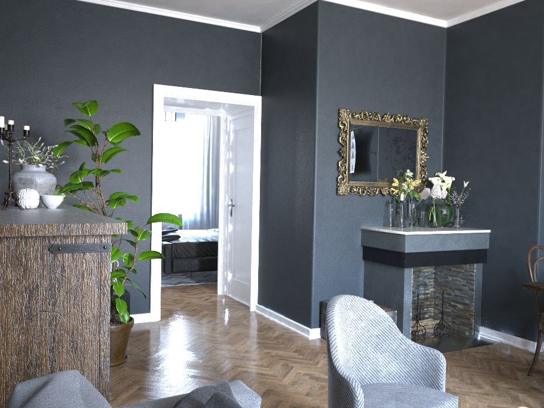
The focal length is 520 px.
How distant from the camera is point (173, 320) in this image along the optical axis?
16.8 feet

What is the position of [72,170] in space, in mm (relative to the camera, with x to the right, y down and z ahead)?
(-1785, -302, 4736)

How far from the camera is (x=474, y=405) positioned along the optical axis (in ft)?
10.4

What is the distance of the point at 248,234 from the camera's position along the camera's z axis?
231 inches

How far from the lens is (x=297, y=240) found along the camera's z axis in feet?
15.8

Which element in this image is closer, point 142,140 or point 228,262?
point 142,140

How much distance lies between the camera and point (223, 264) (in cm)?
639

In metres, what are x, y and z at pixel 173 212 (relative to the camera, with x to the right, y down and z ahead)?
(-1.83, 0.16, 9.76)

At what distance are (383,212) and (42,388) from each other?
397 centimetres

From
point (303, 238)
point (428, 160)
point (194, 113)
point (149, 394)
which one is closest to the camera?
point (149, 394)

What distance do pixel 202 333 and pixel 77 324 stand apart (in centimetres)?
302

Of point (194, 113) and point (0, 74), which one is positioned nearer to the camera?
point (0, 74)

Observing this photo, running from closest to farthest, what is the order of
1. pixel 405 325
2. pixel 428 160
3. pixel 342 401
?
pixel 342 401 < pixel 405 325 < pixel 428 160

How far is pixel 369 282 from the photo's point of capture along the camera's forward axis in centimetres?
476

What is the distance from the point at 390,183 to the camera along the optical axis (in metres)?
4.90

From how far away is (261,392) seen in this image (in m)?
3.33

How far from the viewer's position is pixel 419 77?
199 inches

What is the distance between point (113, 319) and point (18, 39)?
2541 millimetres

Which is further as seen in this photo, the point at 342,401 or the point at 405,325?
the point at 405,325

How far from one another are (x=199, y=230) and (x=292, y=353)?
464 cm

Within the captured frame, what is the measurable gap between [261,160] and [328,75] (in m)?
1.28

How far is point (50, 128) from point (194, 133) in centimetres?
540

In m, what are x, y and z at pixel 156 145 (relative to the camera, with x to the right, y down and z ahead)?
(-1.10, -0.56, 5.03)
